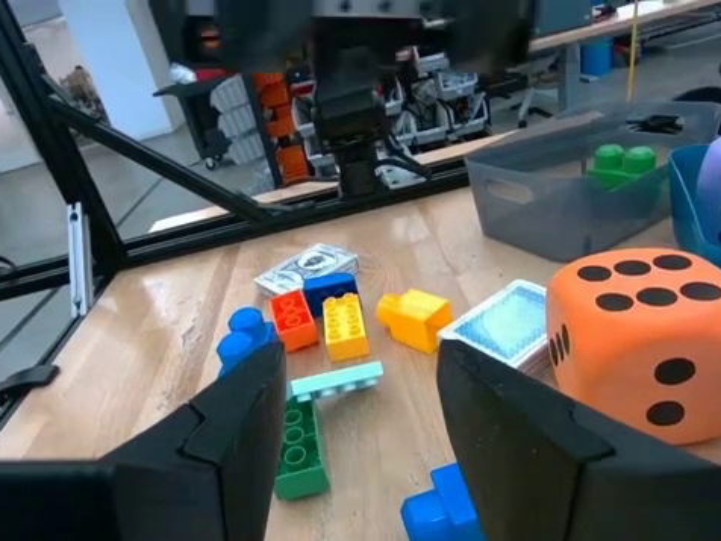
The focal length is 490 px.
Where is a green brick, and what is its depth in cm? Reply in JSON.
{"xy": [302, 482], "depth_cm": 27.6}
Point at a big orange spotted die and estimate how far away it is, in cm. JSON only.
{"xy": [652, 323], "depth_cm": 22.7}
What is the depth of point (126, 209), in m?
3.586
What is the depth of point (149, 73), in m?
4.989
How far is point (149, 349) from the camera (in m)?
0.482
